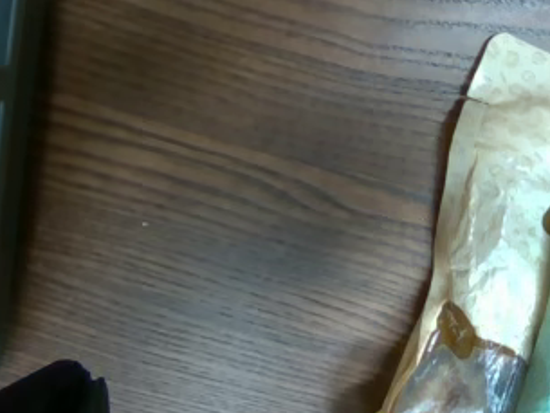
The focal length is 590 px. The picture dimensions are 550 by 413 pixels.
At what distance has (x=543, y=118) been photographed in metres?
0.201

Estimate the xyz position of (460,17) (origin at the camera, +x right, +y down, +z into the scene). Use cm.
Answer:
(6.9, -7.1, 20.8)

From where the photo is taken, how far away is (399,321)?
0.248 metres

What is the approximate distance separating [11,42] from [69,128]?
0.192 ft

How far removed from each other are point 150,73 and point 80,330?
0.382ft

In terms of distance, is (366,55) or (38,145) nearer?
(366,55)

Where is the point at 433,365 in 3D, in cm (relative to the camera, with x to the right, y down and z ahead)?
(6.1, 6.1, 22.0)

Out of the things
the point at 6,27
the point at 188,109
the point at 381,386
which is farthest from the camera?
the point at 381,386

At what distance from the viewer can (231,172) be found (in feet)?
0.783

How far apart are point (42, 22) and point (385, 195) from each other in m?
0.143

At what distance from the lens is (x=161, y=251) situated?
0.253m

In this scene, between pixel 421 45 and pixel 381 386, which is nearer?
pixel 421 45

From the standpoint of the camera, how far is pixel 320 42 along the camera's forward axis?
21.8cm

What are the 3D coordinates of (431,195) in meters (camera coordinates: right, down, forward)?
(0.063, -0.004, 0.229)

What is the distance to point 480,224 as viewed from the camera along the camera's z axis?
0.205 metres

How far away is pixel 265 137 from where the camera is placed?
0.762ft

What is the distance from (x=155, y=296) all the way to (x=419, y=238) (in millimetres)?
113

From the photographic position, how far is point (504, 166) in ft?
0.659

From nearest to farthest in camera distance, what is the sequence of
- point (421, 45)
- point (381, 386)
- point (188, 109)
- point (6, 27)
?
point (6, 27) < point (421, 45) < point (188, 109) < point (381, 386)

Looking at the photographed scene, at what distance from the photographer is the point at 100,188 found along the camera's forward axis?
0.816ft

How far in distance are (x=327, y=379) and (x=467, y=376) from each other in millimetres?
71

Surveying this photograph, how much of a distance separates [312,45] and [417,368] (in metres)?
0.131

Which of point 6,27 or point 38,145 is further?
point 38,145
